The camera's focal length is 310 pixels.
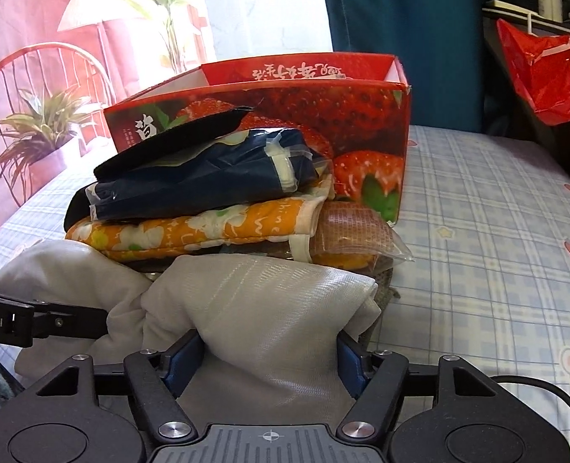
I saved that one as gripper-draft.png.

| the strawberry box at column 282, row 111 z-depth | 9 inches |
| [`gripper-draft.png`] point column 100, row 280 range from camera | 7 inches |
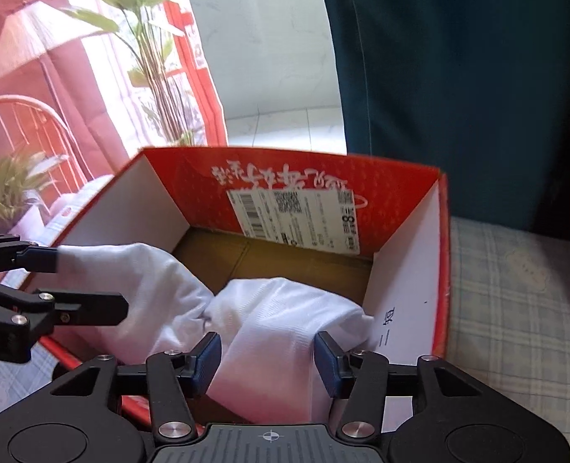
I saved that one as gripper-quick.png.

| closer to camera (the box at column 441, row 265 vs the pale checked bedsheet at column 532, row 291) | the box |
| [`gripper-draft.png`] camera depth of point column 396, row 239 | 7 inches |
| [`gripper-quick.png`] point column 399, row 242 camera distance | 10 inches |
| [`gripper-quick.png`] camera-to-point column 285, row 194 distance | 12 inches |
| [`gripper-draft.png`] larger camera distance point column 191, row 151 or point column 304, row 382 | point column 191, row 151 |
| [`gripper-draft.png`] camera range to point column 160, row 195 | 7 inches |
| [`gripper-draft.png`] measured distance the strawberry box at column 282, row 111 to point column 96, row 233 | 7 inches |
